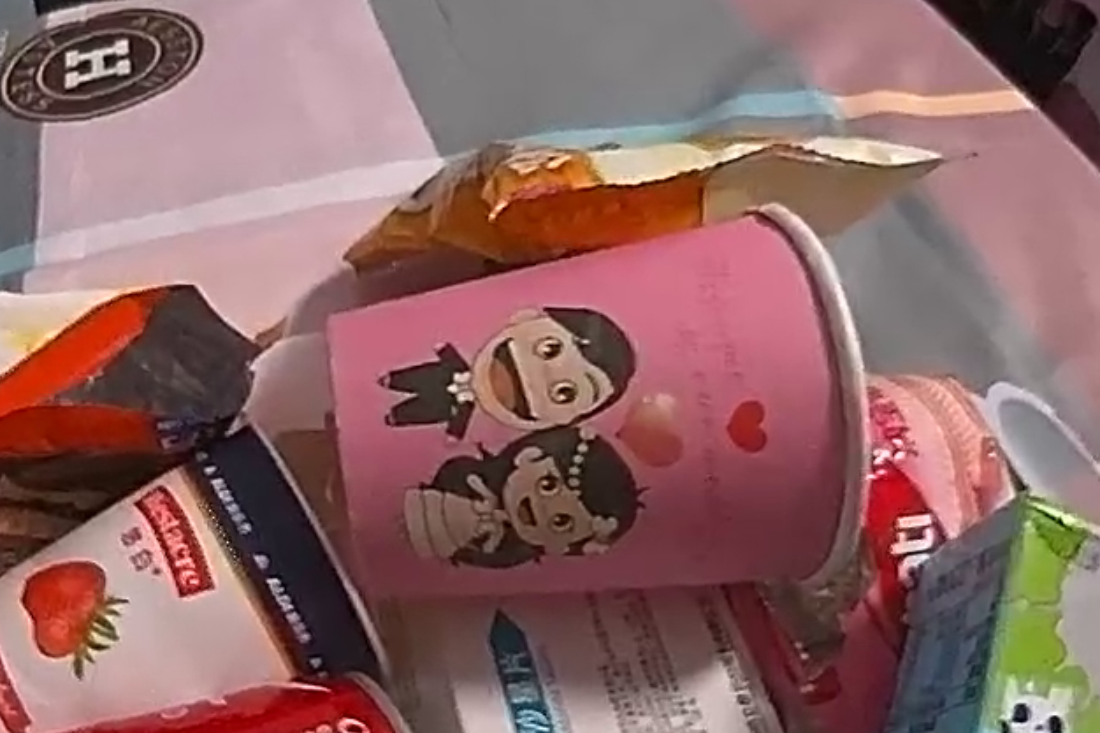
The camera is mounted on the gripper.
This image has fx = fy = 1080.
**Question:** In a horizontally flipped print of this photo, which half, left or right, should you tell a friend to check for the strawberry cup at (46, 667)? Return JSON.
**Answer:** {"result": "right"}

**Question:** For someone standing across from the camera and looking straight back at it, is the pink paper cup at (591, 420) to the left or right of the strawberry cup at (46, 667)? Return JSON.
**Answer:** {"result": "left"}

